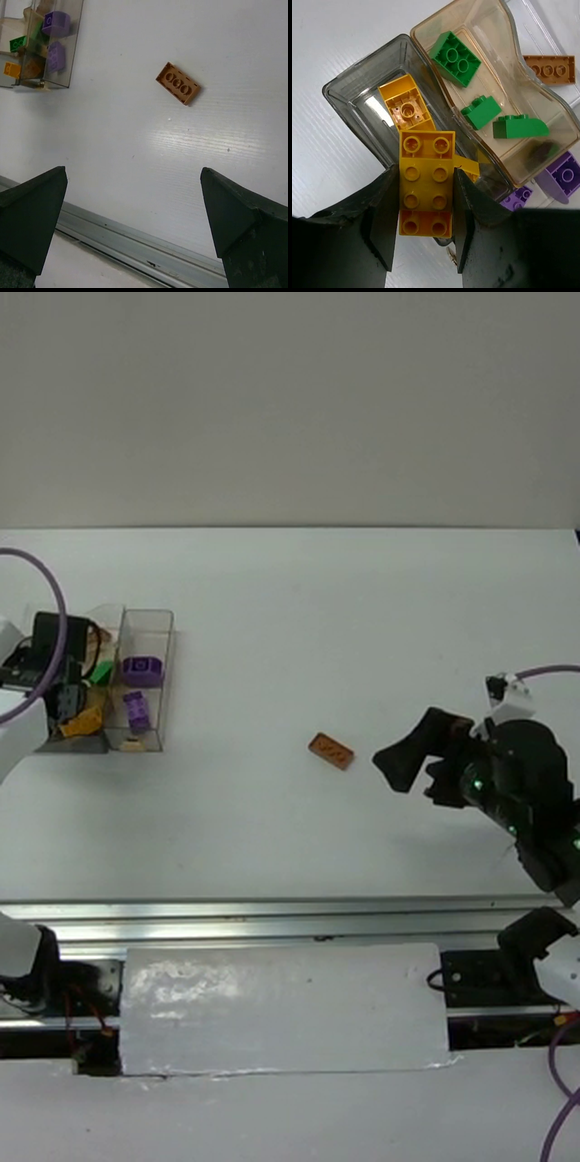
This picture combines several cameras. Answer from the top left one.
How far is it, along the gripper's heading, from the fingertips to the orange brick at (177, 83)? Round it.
19 centimetres
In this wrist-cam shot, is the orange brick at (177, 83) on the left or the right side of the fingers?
Right
